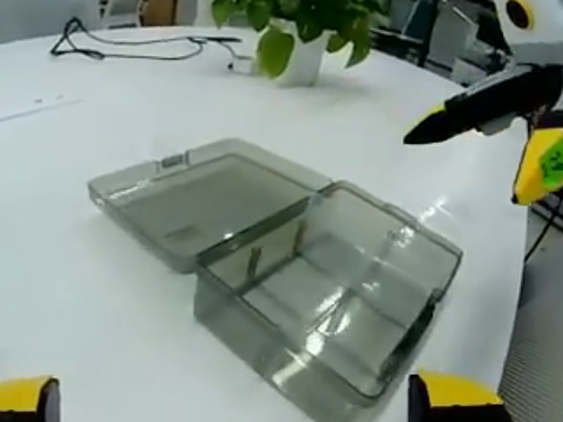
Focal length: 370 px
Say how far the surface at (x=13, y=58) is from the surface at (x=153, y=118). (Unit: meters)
It's about 0.486 m.
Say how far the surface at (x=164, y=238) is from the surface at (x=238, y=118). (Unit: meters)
It's about 0.308 m.
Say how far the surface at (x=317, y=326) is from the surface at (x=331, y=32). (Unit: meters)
It's about 0.646 m.
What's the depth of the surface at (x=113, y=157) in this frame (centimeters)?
Somewhere near 33.6 cm.
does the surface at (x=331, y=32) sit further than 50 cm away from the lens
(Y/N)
Y
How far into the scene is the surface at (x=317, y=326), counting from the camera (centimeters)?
It's about 22.5 cm away.
